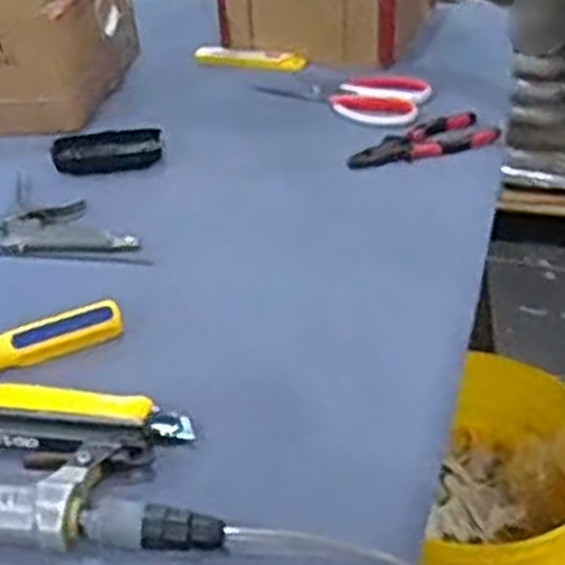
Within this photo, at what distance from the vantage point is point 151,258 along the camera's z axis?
0.802 metres

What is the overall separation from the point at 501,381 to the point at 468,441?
12.4 centimetres

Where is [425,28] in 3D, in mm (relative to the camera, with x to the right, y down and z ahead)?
(171, -306, 1168)

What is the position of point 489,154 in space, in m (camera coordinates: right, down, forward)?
(0.198, -0.123, 0.940)

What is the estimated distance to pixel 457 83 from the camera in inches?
42.99

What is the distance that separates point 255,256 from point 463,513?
1.834 ft

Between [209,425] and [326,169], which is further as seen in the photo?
[326,169]

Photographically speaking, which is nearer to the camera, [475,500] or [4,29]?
[4,29]

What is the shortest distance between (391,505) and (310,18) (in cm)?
67.4

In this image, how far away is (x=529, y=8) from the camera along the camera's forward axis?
6.328 feet

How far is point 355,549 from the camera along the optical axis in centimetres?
55.4

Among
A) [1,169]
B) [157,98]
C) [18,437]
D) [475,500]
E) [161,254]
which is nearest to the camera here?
[18,437]

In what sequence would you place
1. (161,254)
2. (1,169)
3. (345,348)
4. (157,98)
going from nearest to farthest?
(345,348), (161,254), (1,169), (157,98)

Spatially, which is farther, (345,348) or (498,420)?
(498,420)

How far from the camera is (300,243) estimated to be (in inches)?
30.57

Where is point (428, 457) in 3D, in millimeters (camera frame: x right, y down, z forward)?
(93, 112, 632)

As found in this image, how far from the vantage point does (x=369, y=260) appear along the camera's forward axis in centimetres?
73.4

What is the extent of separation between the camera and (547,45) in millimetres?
1957

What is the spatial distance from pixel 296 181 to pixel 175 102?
0.771 ft

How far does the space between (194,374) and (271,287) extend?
103mm

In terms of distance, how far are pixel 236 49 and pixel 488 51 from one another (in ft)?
1.005

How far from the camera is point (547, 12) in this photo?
1.909 meters

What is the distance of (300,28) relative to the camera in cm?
111.5
